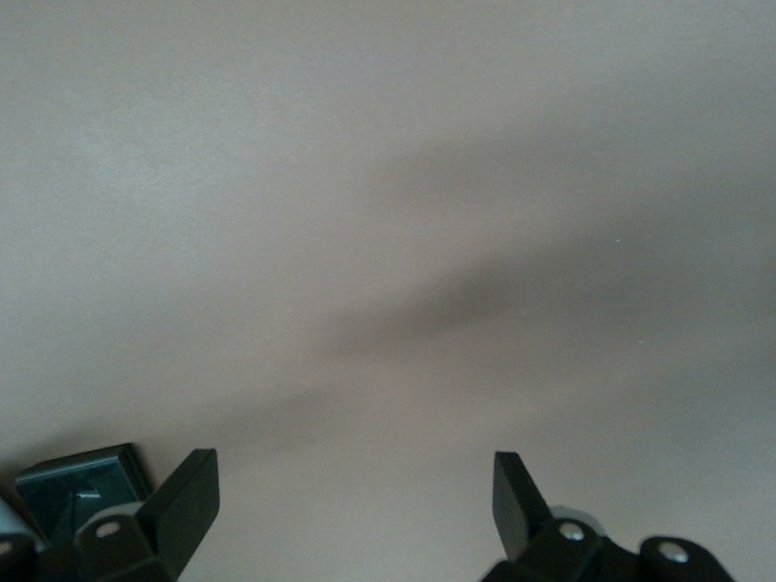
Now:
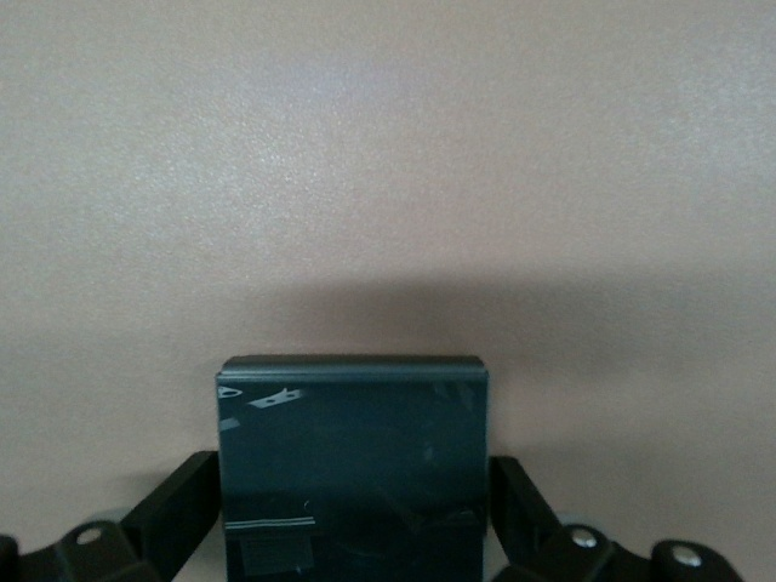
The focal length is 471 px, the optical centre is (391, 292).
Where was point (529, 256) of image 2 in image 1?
[132, 402]
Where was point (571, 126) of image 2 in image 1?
[125, 348]
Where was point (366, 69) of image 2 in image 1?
[28, 347]
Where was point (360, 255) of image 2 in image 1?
[62, 418]
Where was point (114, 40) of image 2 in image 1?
out of view
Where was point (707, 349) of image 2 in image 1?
[226, 421]
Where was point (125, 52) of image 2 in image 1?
out of view
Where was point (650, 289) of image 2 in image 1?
[190, 403]
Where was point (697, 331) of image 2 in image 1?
[219, 415]
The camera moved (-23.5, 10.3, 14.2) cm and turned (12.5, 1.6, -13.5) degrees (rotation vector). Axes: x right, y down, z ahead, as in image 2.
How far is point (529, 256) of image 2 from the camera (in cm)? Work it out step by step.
In image 1: (132, 402)
Lens distortion: small
With the camera's turn undone = (132, 402) rotated by (-12.5, -1.6, 13.5) degrees = (64, 447)
Disparity in x = 64 - 529 = -465 px
Pixels from centre = 64 - 391 = -327 px
Depth = (focal length × move right - pixels from centre × move ahead) / disparity = (471 × (-23.5) - (-327) × 14.2) / (-465) = (-11068.5 - (-4643.4)) / (-465) = -6425.1 / (-465) = 13.8 cm
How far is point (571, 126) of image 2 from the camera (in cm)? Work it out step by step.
In image 1: (125, 348)
Lens distortion: small
With the camera's turn undone = (125, 348) rotated by (-12.5, -1.6, 13.5) degrees = (79, 387)
Disparity in x = 79 - 571 = -492 px
Pixels from centre = 79 - 391 = -312 px
Depth = (focal length × move right - pixels from centre × move ahead) / disparity = (471 × (-23.5) - (-312) × 14.2) / (-492) = (-11068.5 - (-4430.4)) / (-492) = -6638.1 / (-492) = 13.5 cm
